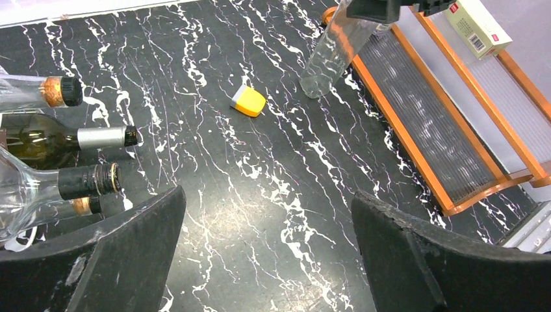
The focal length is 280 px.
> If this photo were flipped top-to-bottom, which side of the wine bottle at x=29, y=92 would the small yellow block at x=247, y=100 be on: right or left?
right
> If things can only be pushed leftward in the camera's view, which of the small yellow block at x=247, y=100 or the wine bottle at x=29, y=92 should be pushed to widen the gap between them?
the wine bottle
